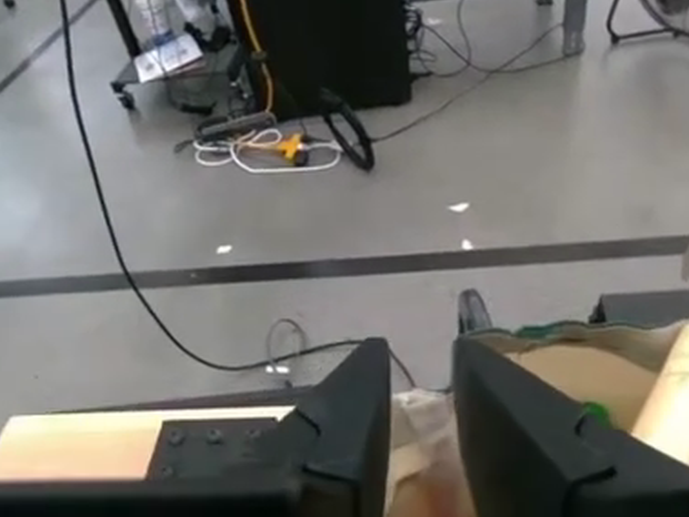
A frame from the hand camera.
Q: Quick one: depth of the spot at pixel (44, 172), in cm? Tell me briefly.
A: The depth of the spot at pixel (44, 172) is 238.6 centimeters.
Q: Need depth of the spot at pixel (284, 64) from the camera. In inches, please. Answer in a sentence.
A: The range from the camera to the spot at pixel (284, 64) is 83.7 inches.
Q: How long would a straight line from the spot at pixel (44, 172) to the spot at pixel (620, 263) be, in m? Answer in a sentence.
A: A string stretched from the spot at pixel (44, 172) to the spot at pixel (620, 263) would measure 2.136 meters.
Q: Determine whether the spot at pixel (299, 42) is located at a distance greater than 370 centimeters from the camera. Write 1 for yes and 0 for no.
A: 0
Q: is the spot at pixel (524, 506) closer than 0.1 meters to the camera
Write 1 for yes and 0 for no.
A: 1
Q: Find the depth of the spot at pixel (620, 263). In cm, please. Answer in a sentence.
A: Along the camera's viewing axis, the spot at pixel (620, 263) is 155.3 centimeters out.
